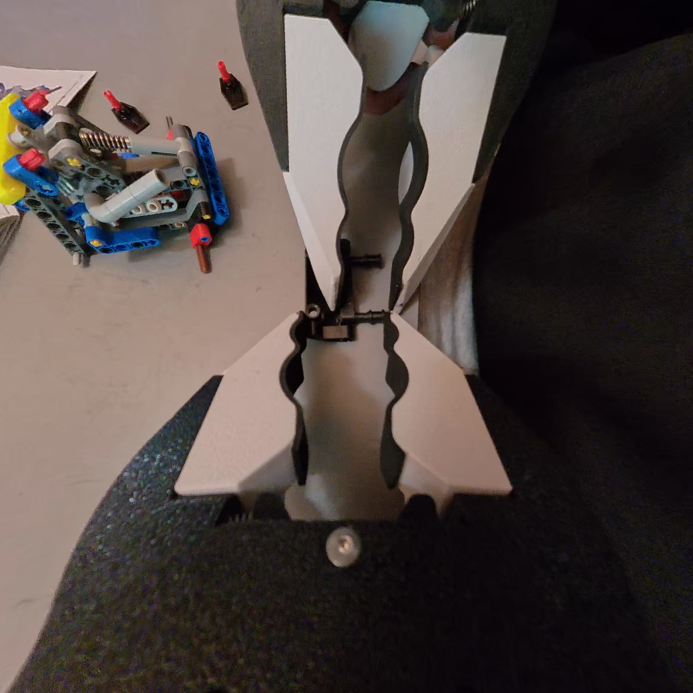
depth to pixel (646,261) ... 11 centimeters.
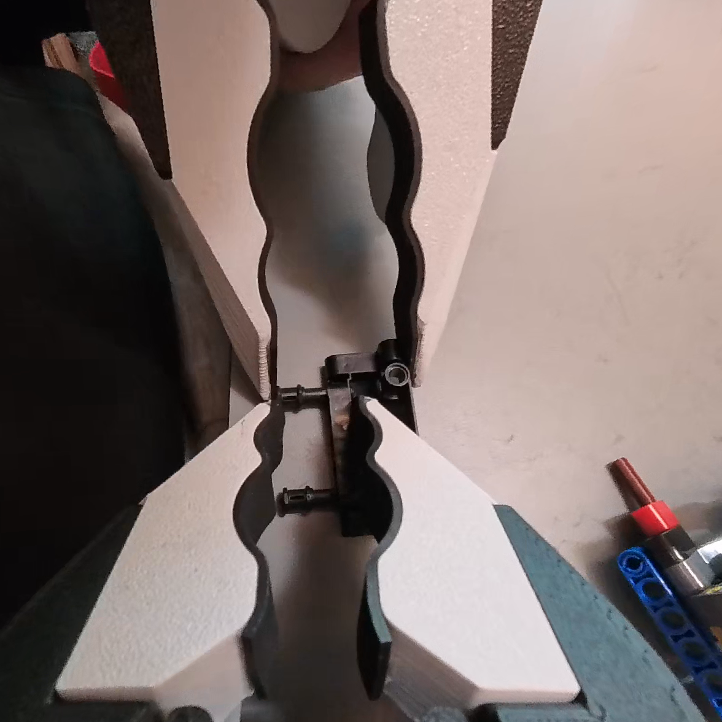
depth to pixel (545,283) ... 19 centimeters.
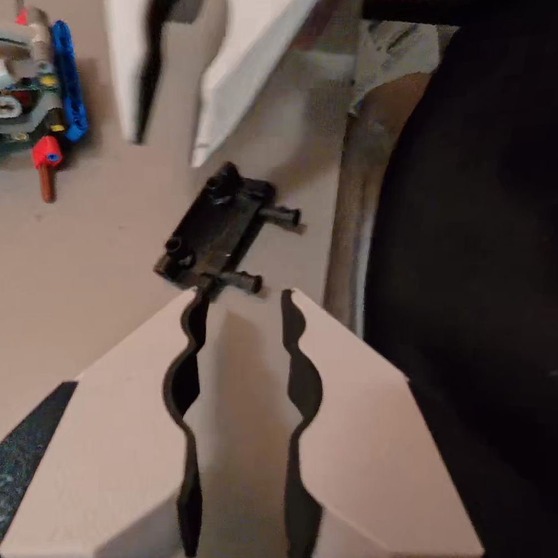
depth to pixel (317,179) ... 20 centimeters.
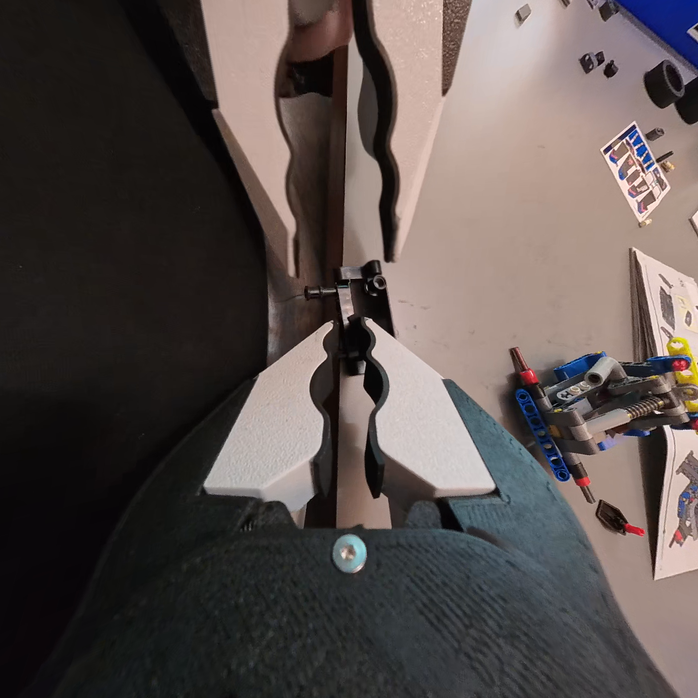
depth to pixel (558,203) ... 23 centimeters.
